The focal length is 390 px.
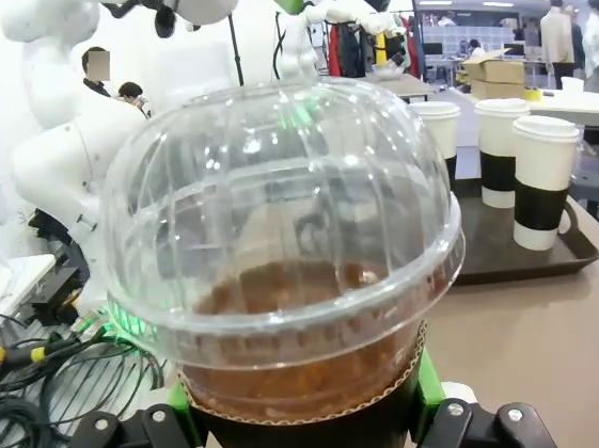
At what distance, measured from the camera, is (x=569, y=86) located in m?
1.629

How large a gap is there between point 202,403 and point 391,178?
77mm

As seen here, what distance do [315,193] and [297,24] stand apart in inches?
96.57

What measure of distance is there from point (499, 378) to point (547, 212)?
9.24 inches

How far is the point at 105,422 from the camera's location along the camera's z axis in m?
0.086

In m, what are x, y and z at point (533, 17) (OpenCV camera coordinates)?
(3.215, -2.935, 4.174)

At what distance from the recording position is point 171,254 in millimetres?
80

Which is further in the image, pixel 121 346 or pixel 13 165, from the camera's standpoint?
pixel 121 346

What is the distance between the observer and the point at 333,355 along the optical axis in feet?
0.245

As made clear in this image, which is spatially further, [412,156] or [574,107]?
[574,107]

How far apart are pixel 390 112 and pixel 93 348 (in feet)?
2.334

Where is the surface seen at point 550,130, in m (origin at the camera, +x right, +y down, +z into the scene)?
(0.289, -0.112, 0.375)

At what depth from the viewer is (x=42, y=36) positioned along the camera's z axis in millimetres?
549

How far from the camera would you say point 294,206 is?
78 millimetres

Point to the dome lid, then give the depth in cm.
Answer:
(281, 211), 7.8 cm

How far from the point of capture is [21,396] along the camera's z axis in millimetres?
496

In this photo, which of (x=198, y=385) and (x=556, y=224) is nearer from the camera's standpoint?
(x=198, y=385)

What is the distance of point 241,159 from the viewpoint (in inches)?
3.18
